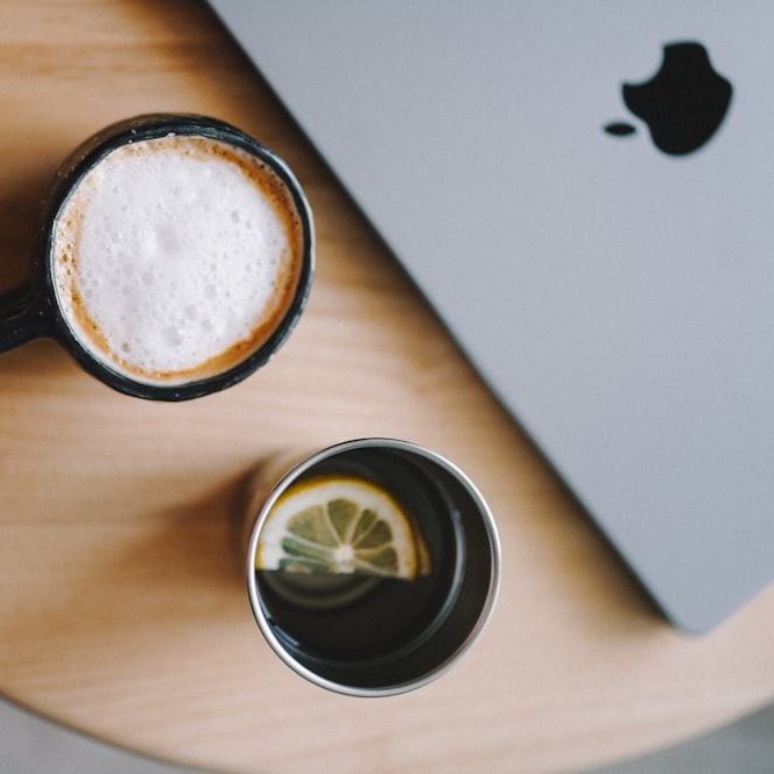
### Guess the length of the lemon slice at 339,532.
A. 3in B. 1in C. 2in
C. 2in

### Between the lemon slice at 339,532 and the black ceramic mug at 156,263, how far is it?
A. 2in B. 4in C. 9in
B. 4in

